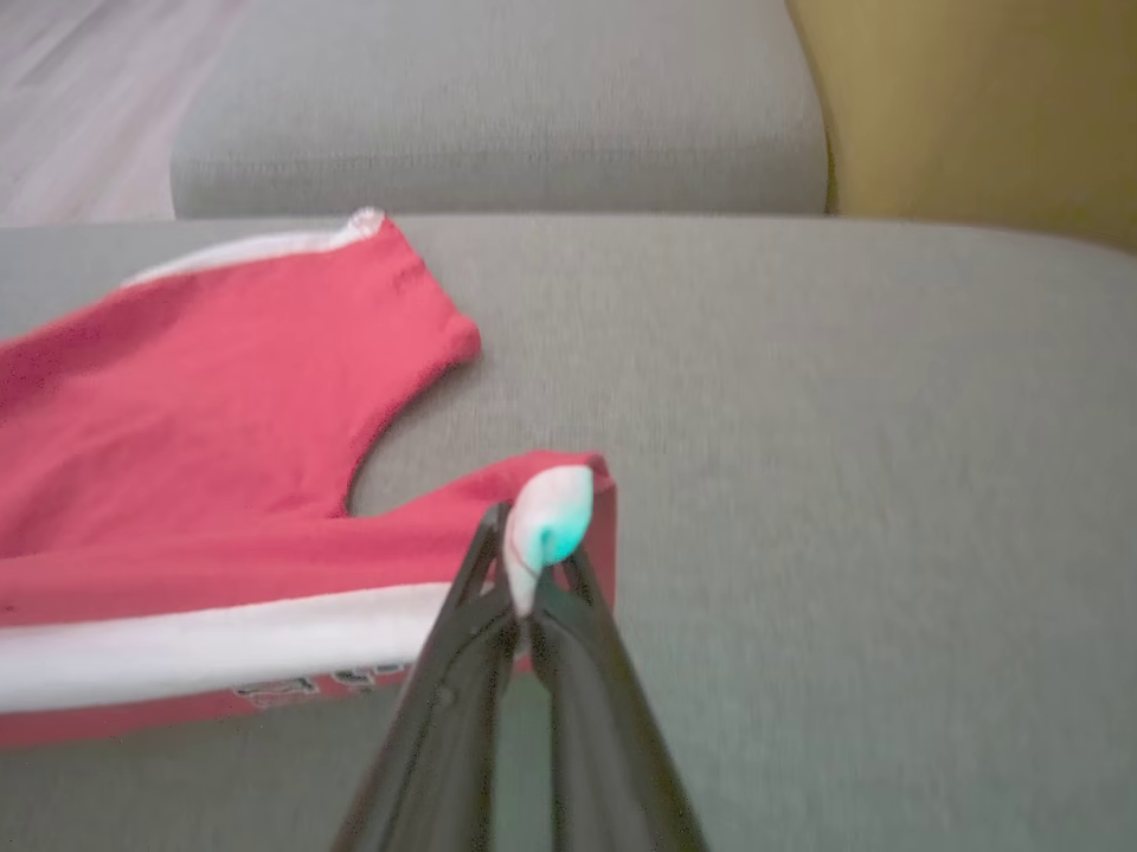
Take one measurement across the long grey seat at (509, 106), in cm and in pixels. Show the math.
True size ≈ 51.9 cm
Opposite edges: (191, 109), (819, 104)
Apparent size = √((819 - 191)² + (109 - 104)²) = 628 px
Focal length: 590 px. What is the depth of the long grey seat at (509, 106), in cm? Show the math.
Distance from the camera = focal length · true size / apparent size = 590 · 51.9 / 628 = 48.8 cm
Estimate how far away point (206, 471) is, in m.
0.236
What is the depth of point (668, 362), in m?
0.274
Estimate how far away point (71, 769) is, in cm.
19.8
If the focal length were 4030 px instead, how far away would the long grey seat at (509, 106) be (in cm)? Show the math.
Distance from the camera = focal length · true size / apparent size = 4030 · 51.9 / 628 = 333.1 cm
